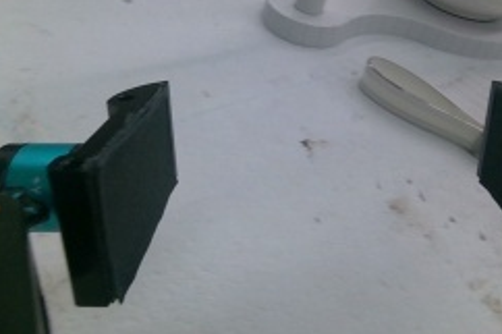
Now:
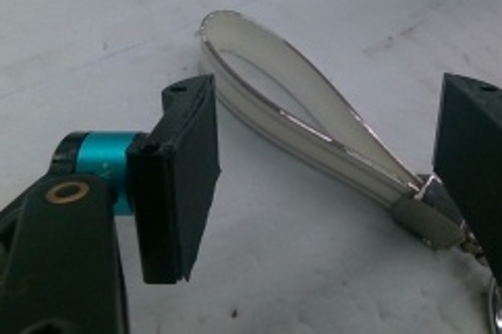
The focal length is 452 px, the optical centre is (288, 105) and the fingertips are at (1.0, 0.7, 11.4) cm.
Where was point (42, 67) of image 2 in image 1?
[275, 85]
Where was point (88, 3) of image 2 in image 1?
[294, 56]
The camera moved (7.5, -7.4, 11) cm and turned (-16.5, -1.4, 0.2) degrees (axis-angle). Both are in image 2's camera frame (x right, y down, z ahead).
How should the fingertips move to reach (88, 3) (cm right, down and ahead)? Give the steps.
In image 1: (294, 56)
Lens distortion: small
Without the rotation = (294, 56) rotated by (16.5, 1.4, -0.2) degrees = (306, -84)
Disparity in x = 306 - 88 = 218 px
Pixels from centre = 306 - 288 = 18 px
Depth = (focal length * move right - pixels from centre * move ahead) / disparity = (452 * 7.5 - 18 * 11) / 218 = (3390 - 198) / 218 = 3192 / 218 = 14.6 cm
Right of the camera = (x - centre x) * depth / focal length = (88 - 288) * 14.6 / 452 = -6.5 cm
Down from the camera = (y - centre y) * depth / focal length = (3 - 105) * 14.6 / 452 = -3.3 cm
Offset = (right, down, depth) - fingertips = (-6.5, -3.3, 14.6) - (1.0, 0.7, 11.4) = (-7.5, -4.0, 3.2) cm
Would closing now pinch that exact spot? no
